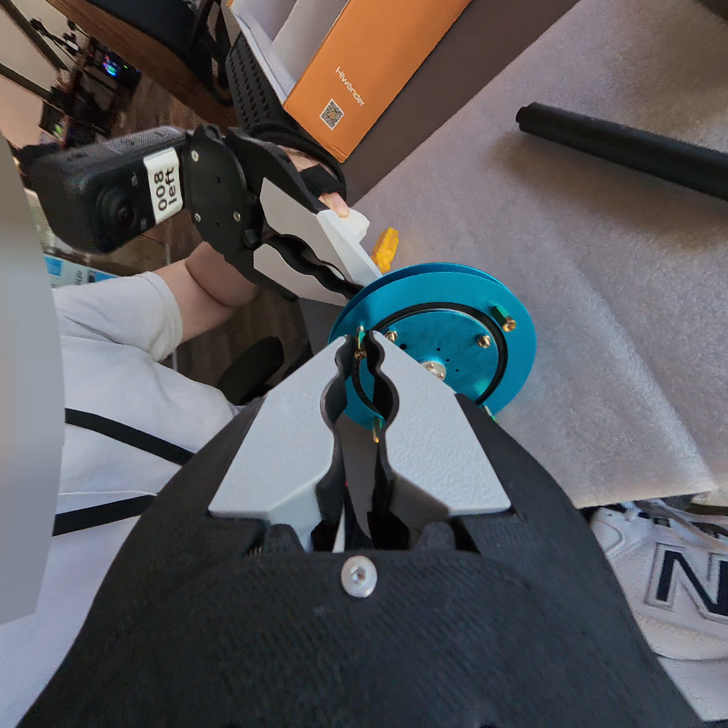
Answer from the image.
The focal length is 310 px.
(1) how far away is the point at x=269, y=189 from the point at x=140, y=322
Use m. Answer in JSON.
Solution: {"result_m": 0.302}
(2) What's the distance to the point at x=65, y=723 from the camera position? Use m. Answer in JSON.
Solution: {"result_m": 0.038}
(3) Between the point at x=143, y=137 and the point at x=251, y=333, how far is it? Use m. Answer in JSON.
Solution: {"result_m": 1.691}
(4) Which sits in front relative to the camera, the point at x=269, y=189 or the point at x=131, y=356? Answer in JSON.
Solution: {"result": "point at x=269, y=189"}
(5) Given the point at x=140, y=322 and the point at x=251, y=333, return the one farther from the camera. Answer in JSON.
Solution: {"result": "point at x=251, y=333"}
(6) Guess how far the point at x=155, y=185 is from the lens. Use m. Answer in JSON.
Solution: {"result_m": 0.185}
